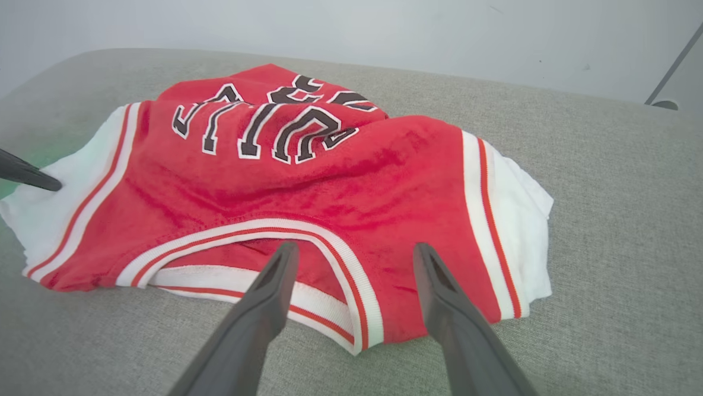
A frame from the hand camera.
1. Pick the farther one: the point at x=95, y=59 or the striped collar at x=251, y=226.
The point at x=95, y=59
